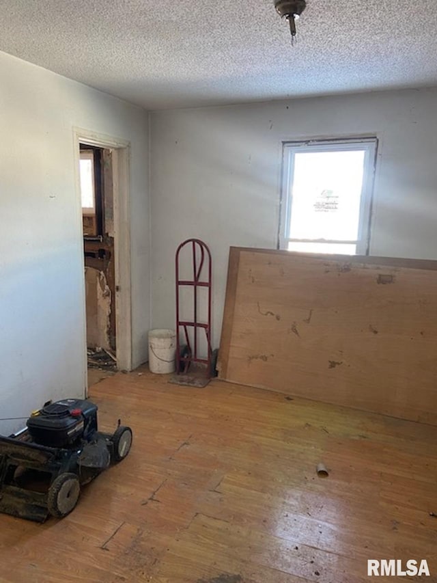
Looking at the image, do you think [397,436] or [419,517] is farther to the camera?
[397,436]

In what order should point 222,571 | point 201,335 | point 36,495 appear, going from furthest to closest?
point 201,335 → point 36,495 → point 222,571

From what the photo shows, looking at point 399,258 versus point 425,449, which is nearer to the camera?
point 425,449

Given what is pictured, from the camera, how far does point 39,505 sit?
2.08 metres

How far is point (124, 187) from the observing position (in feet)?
12.3

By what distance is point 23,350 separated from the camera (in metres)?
2.81

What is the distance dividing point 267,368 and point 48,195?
230 centimetres

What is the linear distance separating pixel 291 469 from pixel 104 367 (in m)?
2.34

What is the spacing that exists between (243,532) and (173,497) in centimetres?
44

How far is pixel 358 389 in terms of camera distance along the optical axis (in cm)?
337

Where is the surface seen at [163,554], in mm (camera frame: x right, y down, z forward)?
(-252, 1207, 1865)

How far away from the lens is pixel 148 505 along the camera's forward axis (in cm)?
219

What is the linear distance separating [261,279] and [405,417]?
5.36 ft

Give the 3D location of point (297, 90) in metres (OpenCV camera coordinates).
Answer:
(0.62, -1.59, 3.21)

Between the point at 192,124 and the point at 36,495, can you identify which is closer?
the point at 36,495

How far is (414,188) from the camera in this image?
10.6 feet

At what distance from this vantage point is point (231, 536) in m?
1.98

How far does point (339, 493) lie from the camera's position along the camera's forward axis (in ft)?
7.61

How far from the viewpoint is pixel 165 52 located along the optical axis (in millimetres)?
2418

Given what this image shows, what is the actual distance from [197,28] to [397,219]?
213 centimetres

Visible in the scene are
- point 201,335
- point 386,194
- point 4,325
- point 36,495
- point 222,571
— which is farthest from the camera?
point 201,335

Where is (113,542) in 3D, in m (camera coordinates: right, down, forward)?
(-0.50, 1.19, 1.93)

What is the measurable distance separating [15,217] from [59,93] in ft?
3.21
